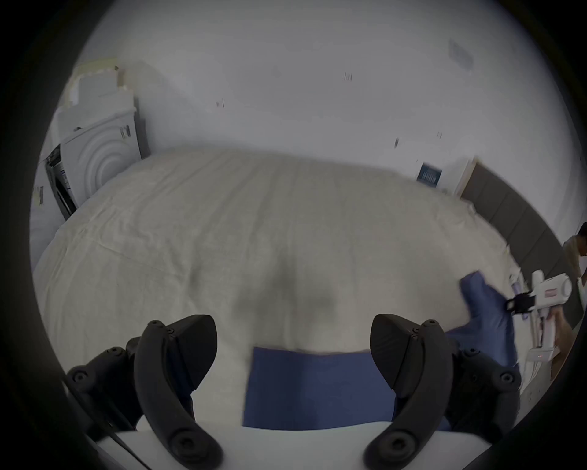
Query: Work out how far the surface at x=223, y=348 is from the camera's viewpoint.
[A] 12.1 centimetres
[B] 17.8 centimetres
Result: B
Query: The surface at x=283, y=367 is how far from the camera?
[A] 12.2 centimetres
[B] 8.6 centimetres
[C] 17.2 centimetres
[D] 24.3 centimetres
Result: C
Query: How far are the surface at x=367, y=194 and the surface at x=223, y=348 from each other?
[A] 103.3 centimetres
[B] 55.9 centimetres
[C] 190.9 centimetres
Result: B
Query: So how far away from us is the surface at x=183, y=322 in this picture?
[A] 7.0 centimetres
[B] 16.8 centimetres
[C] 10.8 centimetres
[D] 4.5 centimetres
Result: A
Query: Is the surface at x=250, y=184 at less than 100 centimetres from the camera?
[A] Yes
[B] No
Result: A
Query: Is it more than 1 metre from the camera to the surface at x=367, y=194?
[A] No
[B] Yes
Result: A
